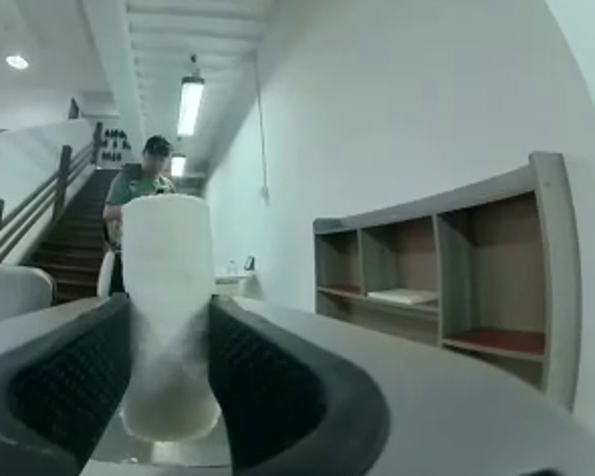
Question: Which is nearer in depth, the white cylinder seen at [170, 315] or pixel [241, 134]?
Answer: white cylinder seen at [170, 315]

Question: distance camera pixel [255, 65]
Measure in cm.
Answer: 237

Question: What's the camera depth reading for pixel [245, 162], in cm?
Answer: 276

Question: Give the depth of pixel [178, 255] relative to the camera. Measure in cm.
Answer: 11

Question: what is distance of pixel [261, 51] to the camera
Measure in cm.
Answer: 219

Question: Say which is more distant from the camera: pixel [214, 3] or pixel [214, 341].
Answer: pixel [214, 3]

